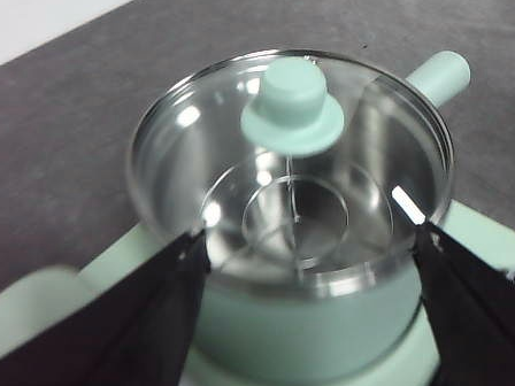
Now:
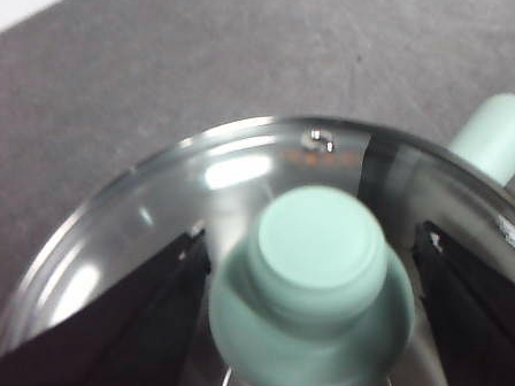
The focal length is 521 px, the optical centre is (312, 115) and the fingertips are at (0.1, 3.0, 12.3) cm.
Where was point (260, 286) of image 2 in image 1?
[264, 98]
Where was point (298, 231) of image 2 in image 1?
[284, 74]
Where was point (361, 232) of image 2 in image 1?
[315, 76]
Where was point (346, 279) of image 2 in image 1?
[304, 88]
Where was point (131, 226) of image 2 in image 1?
[211, 102]
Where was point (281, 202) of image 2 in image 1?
[278, 62]
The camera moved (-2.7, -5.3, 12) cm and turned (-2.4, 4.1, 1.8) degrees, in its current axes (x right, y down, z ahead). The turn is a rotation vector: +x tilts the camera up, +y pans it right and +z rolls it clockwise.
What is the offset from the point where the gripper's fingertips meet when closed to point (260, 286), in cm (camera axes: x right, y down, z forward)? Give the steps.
Same point in image 1: (264, 98)
Lens distortion: small
Without the rotation = (264, 98) rotated by (2.4, -4.1, -1.8) degrees = (225, 78)
Shift in y = 78 - 286 = -208 px
Pixels from centre = 78 - 115 = -37 px
Depth = (focal length × move down - pixels from centre × move ahead) / shift = (521 × (-5.3) - (-37) × 12) / (-208) = (-2761.3 - (-444)) / (-208) = -2317.3 / (-208) = 11.1 cm
Right of the camera = (x - centre x) × depth / focal length = (260 - 312) × 11.1 / 521 = -1.1 cm
Down from the camera = (y - centre y) × depth / focal length = (286 - 115) × 11.1 / 521 = 3.6 cm
Offset = (right, down, depth) - fingertips = (-1.1, 3.6, 11.1) - (0.1, 3.0, 12.3) = (-1.2, 0.6, -1.2) cm
If I closed now, would that point be between the fingertips? yes
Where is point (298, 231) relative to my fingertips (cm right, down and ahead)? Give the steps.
Same point in image 1: (284, 74)
Lens distortion: small
Without the rotation = (284, 74) rotated by (2.4, -4.1, -1.8) degrees = (245, 53)
Shift in y = 53 - 231 = -178 px
Pixels from centre = 53 - 115 = -62 px
Depth = (focal length × move down - pixels from centre × move ahead) / shift = (521 × (-5.3) - (-62) × 12) / (-178) = (-2761.3 - (-744)) / (-178) = -2017.3 / (-178) = 11.3 cm
Right of the camera = (x - centre x) × depth / focal length = (298 - 312) × 11.3 / 521 = -0.3 cm
Down from the camera = (y - centre y) × depth / focal length = (231 - 115) × 11.3 / 521 = 2.5 cm
Offset = (right, down, depth) - fingertips = (-0.3, 2.5, 11.3) - (0.1, 3.0, 12.3) = (-0.4, -0.5, -1.0) cm
If I closed now, would that point be between the fingertips? yes
